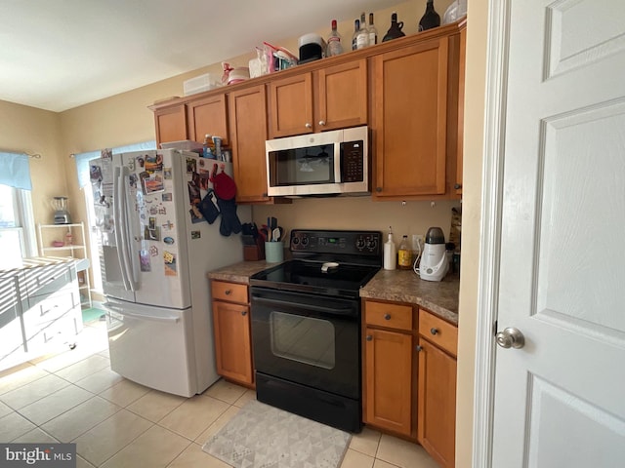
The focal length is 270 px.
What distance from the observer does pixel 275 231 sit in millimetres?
2258

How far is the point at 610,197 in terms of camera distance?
25.2 inches

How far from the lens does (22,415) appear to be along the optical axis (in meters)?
1.83

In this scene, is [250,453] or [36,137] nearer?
[250,453]

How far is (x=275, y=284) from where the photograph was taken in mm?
1680

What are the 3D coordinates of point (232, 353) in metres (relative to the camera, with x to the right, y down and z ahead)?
(-0.58, 0.88, 1.98)

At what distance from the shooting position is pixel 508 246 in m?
0.84

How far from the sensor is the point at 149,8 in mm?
1754

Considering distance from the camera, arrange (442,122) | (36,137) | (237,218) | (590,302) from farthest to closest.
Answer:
(36,137) → (237,218) → (442,122) → (590,302)

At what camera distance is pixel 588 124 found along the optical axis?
0.66m

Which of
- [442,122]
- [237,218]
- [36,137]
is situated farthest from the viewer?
[36,137]

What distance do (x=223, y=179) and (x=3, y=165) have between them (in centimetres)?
295

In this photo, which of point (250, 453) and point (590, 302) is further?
point (250, 453)

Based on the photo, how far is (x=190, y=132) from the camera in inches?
89.1

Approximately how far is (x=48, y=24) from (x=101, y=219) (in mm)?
1400

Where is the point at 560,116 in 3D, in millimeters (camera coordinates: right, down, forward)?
(655, -311, 715)

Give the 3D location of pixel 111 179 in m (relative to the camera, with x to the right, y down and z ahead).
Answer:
(-1.41, -0.38, 1.90)

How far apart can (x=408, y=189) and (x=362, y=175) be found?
287 mm

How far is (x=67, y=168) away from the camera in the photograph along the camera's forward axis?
3.60 m

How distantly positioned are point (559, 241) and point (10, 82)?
4435mm

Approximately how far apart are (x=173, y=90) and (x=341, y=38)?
1.80 metres

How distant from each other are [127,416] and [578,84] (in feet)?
8.90
